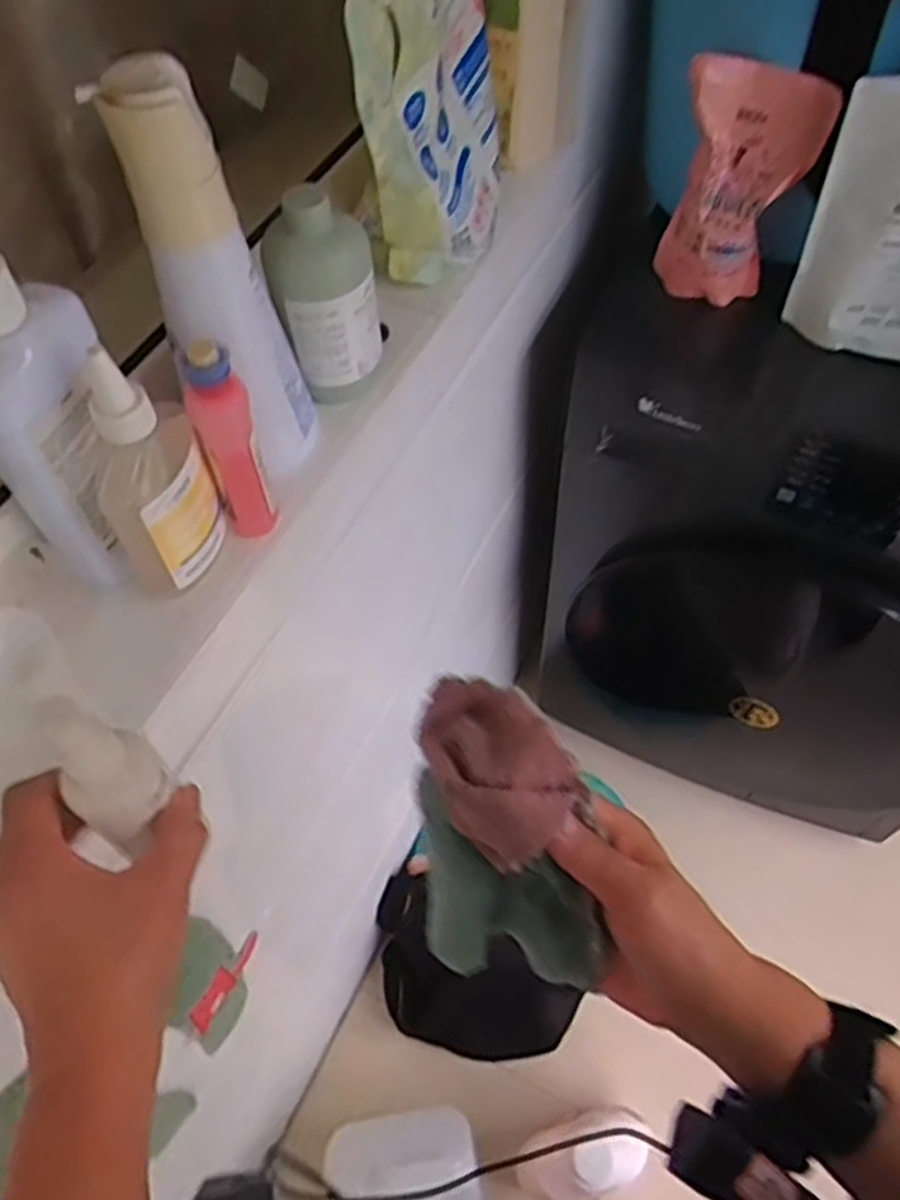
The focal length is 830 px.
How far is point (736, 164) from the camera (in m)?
0.751
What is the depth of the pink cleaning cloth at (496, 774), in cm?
37.1
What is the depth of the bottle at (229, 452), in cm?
50.4
